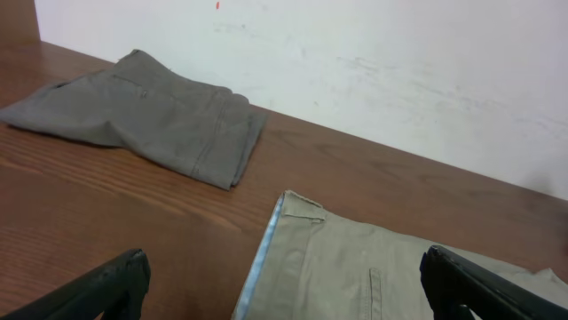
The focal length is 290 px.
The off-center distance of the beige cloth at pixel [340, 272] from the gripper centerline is 56 mm to the right.
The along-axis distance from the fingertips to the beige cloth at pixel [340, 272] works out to 145 mm.
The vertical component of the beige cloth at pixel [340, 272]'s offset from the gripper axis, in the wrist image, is 161 mm down.
